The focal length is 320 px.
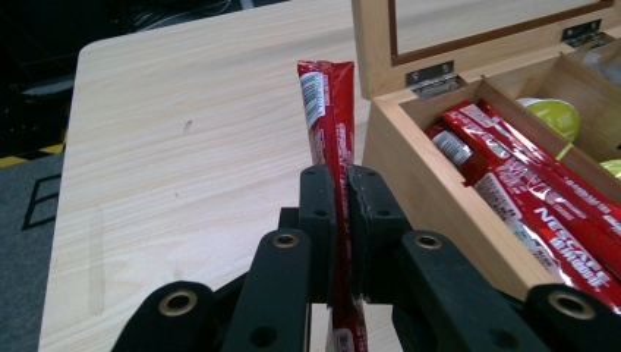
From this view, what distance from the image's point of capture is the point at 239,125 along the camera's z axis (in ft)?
0.99

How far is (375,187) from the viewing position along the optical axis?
9.0 cm

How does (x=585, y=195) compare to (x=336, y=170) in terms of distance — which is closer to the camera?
(x=336, y=170)

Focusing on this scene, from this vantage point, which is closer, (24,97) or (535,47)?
(535,47)

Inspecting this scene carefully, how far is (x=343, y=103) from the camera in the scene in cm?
11.6

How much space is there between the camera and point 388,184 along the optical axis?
0.22 m

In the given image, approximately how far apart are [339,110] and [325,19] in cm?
36.6

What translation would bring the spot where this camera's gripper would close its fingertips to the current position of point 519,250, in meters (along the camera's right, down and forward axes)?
(0.081, 0.024, 0.023)

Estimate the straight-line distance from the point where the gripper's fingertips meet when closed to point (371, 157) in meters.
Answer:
0.13

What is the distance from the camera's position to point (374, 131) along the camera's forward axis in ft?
0.71

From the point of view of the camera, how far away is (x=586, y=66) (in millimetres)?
217

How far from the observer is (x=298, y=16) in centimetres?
43.7

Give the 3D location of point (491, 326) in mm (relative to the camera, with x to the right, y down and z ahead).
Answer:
(28, 23, 49)

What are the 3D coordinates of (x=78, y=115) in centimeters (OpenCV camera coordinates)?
(-23.8, -6.3, 32.3)

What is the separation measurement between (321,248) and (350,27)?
40.0 cm

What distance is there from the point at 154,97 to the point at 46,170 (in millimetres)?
1086

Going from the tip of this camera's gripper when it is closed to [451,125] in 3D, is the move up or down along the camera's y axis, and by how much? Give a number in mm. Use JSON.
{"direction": "up", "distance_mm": 41}

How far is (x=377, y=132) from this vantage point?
8.33 inches

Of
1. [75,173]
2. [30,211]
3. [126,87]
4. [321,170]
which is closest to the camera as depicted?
[321,170]

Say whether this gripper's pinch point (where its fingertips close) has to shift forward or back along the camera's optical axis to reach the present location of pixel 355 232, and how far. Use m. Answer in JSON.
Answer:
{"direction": "back", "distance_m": 0.026}

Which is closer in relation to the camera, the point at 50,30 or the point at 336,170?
the point at 336,170

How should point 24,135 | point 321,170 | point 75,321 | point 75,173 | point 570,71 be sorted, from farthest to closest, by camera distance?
1. point 24,135
2. point 75,173
3. point 570,71
4. point 75,321
5. point 321,170

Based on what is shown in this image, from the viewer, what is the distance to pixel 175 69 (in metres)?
0.37

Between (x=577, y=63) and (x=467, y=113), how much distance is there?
0.301 ft

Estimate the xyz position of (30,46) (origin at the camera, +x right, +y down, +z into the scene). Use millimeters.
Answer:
(-1101, -510, 1240)

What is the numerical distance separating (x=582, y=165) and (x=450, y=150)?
0.222 ft

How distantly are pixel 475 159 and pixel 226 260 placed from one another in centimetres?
16.7
